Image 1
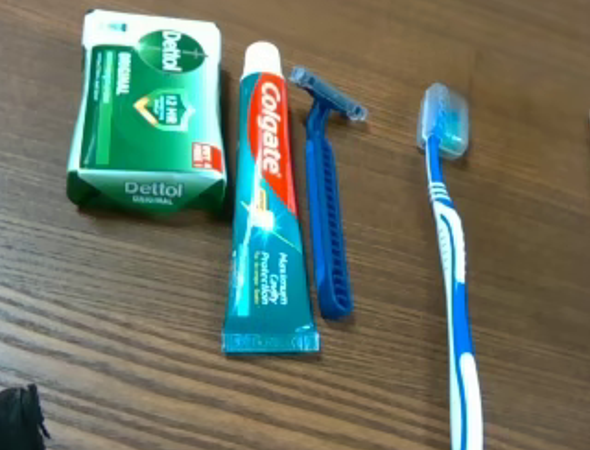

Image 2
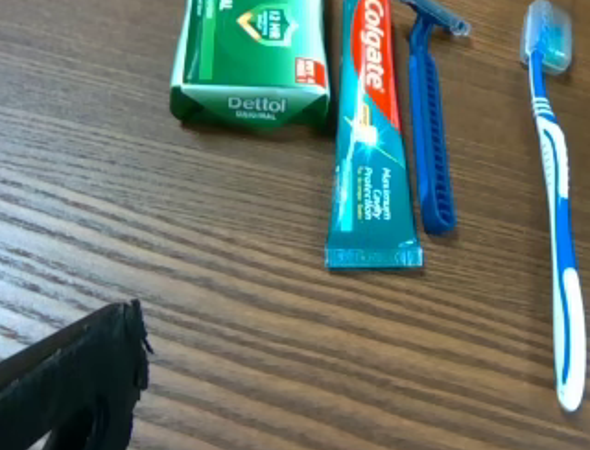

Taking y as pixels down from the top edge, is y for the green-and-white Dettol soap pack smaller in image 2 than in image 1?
Yes.

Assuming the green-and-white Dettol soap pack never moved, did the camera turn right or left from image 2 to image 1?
Right.

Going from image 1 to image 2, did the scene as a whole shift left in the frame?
No.

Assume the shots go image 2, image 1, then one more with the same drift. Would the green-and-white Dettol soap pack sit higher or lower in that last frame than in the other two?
Lower.

